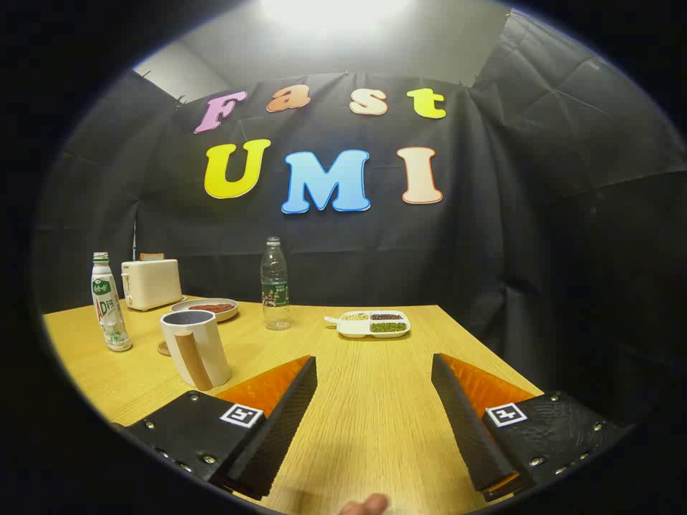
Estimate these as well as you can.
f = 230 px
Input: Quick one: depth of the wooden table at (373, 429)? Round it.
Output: Approximately 7 inches.
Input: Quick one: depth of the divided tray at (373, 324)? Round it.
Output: Approximately 18 inches.
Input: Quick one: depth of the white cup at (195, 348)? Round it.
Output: Approximately 9 inches.
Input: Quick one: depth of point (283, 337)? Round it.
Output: Approximately 18 inches.
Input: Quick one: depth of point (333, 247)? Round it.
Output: Approximately 34 inches.
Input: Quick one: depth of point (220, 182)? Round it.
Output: Approximately 36 inches.
